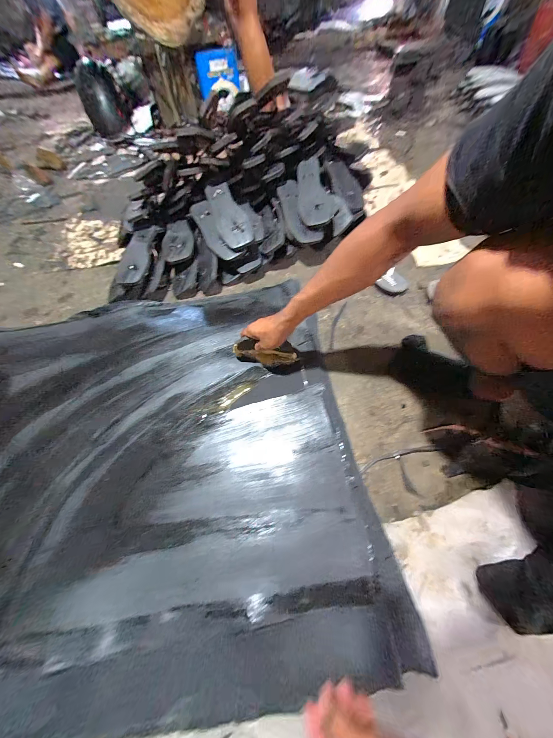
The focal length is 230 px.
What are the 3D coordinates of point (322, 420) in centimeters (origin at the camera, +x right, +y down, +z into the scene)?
(9.8, 11.0, 50.1)

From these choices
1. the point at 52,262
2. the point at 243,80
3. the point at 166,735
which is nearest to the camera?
the point at 166,735

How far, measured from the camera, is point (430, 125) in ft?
3.80

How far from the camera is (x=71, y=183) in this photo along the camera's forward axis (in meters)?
1.20

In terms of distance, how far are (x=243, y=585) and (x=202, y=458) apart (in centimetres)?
21.9

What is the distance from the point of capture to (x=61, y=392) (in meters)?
0.58

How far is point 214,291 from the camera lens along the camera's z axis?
2.372ft

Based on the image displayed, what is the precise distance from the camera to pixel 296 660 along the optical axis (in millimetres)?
323

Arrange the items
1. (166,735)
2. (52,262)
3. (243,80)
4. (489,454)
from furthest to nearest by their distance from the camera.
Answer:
(243,80)
(52,262)
(489,454)
(166,735)

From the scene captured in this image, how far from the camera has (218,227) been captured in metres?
0.68

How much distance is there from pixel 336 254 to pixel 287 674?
1.919ft

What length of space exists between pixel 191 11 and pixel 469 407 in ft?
5.01

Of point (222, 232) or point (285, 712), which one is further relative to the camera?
point (222, 232)

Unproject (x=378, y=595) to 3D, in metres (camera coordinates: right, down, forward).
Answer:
(0.156, 0.348, 0.359)

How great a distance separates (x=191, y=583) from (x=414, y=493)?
1.368 feet

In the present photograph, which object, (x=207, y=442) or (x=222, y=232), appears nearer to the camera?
(x=207, y=442)

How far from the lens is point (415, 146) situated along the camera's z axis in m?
1.10

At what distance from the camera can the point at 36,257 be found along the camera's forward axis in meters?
0.87

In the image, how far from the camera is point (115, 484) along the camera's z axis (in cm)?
46.9

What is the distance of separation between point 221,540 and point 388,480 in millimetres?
325

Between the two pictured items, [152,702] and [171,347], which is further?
[171,347]

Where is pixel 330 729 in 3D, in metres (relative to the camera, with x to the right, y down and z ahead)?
(0.059, 0.399, 0.259)

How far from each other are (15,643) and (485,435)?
0.87m
